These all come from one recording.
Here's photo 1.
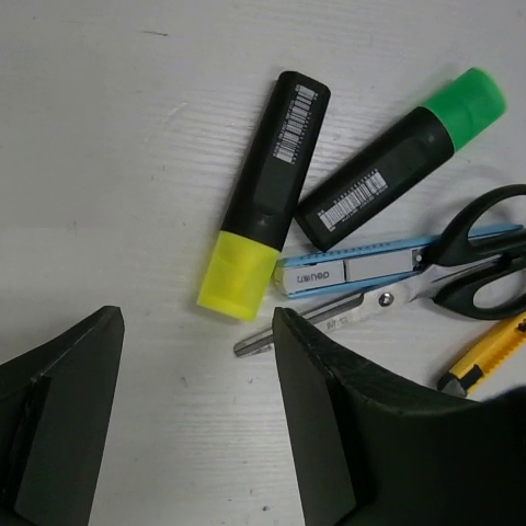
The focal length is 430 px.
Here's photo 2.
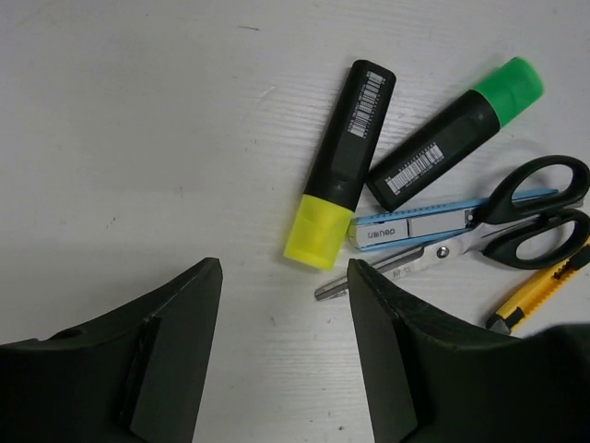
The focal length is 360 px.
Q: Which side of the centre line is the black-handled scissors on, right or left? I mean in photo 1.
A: right
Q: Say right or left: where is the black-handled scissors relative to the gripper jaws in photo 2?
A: right
